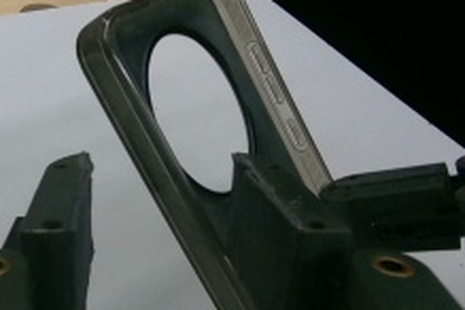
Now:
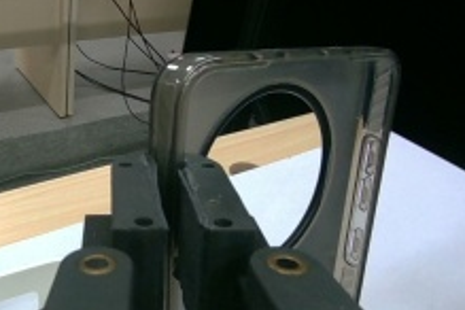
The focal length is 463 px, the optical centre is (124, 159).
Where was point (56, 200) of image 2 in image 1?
out of view
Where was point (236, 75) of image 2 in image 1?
moved
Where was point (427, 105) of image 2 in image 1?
out of view
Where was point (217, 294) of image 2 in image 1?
on the gripper
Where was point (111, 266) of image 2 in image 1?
on the gripper
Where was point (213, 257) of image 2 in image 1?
on the gripper
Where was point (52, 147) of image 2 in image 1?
out of view
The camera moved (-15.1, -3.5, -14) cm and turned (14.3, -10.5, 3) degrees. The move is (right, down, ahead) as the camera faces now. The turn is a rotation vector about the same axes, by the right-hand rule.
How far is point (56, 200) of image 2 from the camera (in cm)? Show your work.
Match in image 1: out of view, so can't triangulate
Depth by eye ≈ 50.6 cm
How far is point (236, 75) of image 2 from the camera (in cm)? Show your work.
Match in image 1: it moved, so can't triangulate
Depth by eye ≈ 11.7 cm
